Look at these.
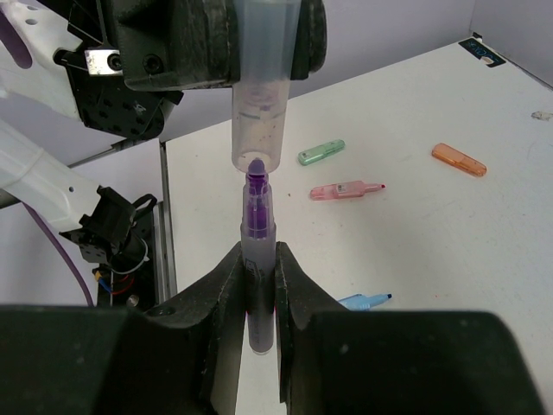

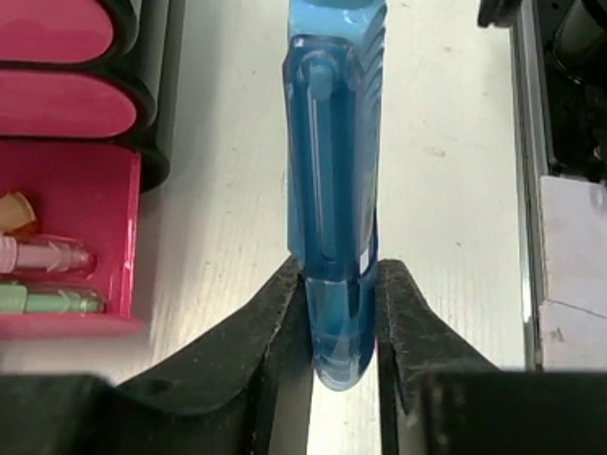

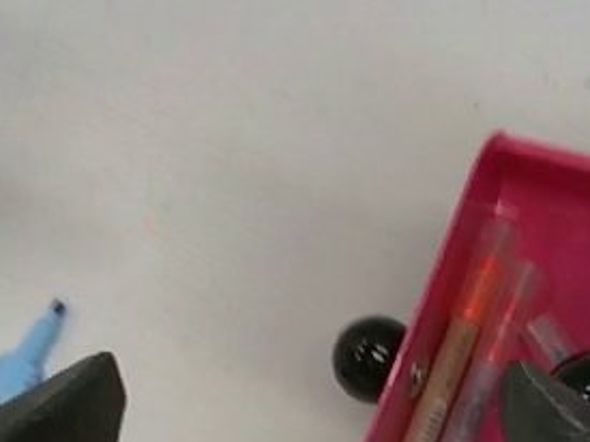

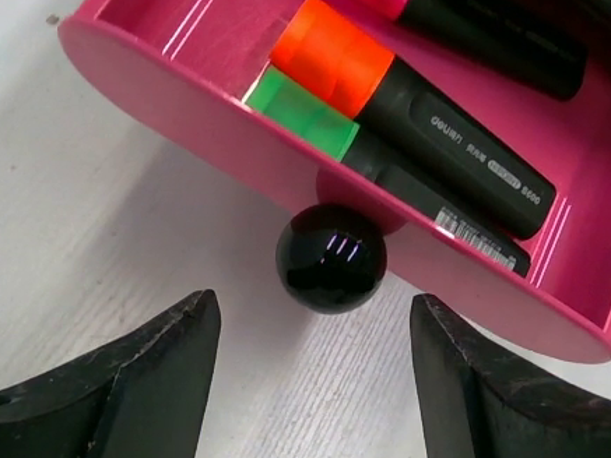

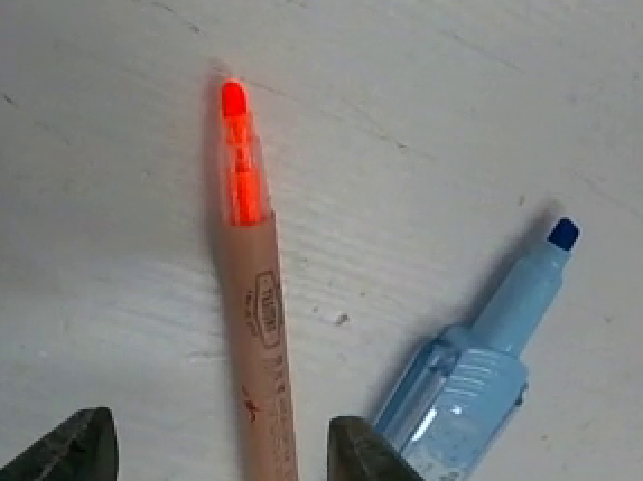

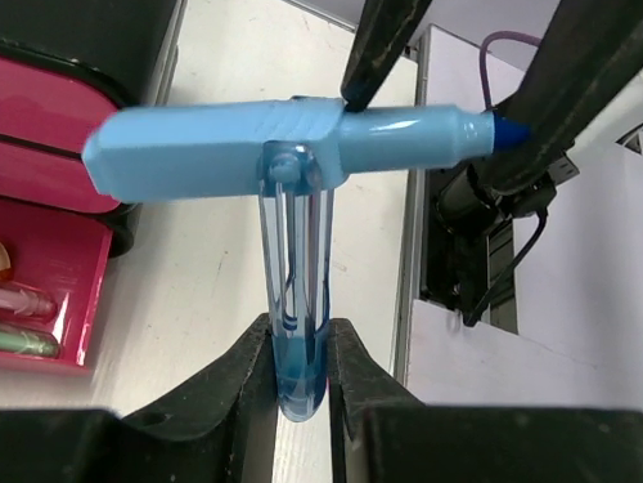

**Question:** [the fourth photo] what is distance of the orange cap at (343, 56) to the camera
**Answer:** about 16.6 cm

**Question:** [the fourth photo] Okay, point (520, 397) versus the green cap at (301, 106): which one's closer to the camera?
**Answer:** point (520, 397)

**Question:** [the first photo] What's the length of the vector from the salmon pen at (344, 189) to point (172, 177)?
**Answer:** about 33.2 cm

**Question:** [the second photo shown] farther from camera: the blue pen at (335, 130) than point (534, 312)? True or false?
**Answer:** false

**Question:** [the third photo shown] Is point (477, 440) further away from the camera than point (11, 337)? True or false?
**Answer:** false

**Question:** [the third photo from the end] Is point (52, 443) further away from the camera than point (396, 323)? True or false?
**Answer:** false

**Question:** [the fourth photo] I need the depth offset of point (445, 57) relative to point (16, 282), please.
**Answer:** about -6.1 cm

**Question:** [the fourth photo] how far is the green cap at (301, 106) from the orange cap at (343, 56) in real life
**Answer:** about 2.1 cm

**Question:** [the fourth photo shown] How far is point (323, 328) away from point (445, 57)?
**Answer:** about 15.5 cm

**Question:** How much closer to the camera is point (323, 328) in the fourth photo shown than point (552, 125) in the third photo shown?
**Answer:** 9.5 cm

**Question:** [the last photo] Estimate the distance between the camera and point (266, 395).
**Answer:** about 10.2 cm

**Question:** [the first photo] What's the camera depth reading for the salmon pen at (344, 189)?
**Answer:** about 53.6 cm

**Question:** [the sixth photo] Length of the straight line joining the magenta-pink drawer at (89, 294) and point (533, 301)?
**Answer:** about 41.6 cm

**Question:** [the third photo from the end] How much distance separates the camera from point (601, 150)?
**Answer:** about 19.7 cm

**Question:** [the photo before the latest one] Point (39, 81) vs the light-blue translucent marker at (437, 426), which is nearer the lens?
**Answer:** point (39, 81)

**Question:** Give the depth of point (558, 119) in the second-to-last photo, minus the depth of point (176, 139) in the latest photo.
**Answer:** 10.4 cm

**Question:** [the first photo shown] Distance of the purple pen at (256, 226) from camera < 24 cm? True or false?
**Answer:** true

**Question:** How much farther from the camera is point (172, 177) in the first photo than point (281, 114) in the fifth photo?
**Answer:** 48.3 cm

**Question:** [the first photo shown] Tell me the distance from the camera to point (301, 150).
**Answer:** about 62.2 cm

